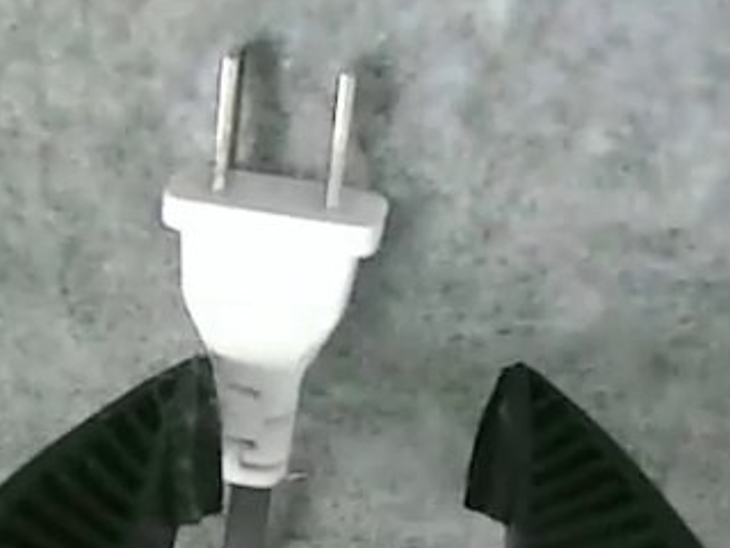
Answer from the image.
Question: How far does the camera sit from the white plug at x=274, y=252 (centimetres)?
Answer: 11.3 cm

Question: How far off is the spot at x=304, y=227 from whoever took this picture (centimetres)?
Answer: 11.1 cm

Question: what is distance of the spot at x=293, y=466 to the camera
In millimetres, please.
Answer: 146 mm

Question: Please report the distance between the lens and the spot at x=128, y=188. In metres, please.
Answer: 0.124 m

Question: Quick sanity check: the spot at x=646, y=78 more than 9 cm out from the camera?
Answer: yes

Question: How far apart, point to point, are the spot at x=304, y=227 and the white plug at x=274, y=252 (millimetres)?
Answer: 5 mm

